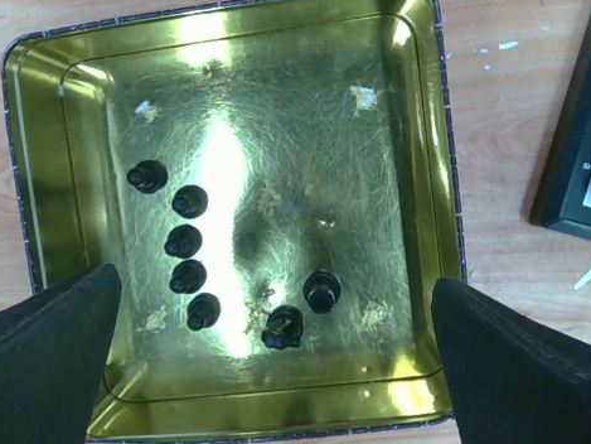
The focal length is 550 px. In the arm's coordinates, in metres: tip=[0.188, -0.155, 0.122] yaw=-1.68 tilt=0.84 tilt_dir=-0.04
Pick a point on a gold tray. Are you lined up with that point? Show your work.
Gold tray: at (271, 91)
Going straight down, the gripper lands at: (292, 249)
Gap right in the picture: about -0.011 m
Gap up in the picture: about 0.073 m
Picture right, in the arm's axes = (cos(yaw), sin(yaw)) = (cos(-1.68), sin(-1.68)) = (-0.109, -0.994)
Picture up, in the arm's axes = (-sin(yaw), cos(yaw)) = (0.994, -0.109)
Move = gap right * picture right + gap up * picture up = -0.011 * (-0.109, -0.994) + 0.073 * (0.994, -0.109) = (0.074, 0.003) m
New position = tip + move = (0.188, -0.155) + (0.074, 0.003) = (0.262, -0.152) m
Length of the move = sqrt(0.074^2 + 0.003^2) = 0.074 m
Lined up (within 0.02 m)? 0.074 >= 0.02, so no
